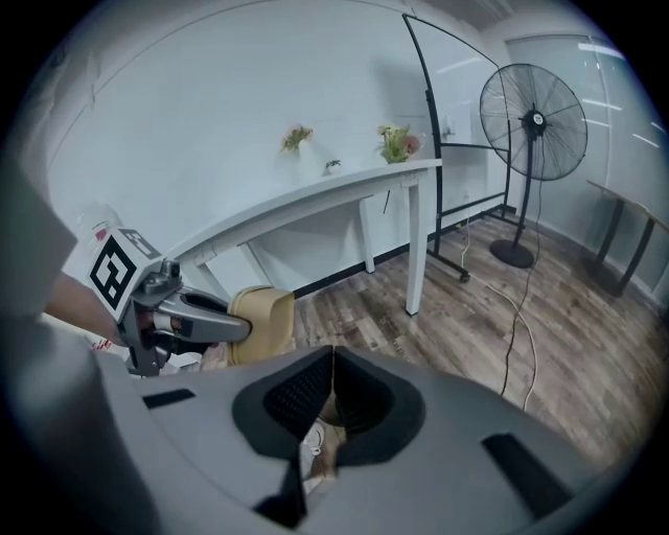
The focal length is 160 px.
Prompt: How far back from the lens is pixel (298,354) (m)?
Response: 0.095

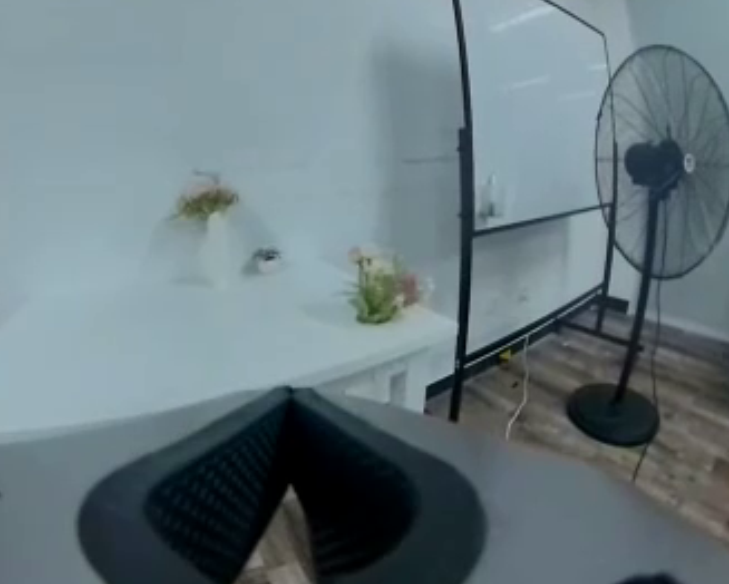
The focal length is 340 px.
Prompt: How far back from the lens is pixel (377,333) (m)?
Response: 0.611

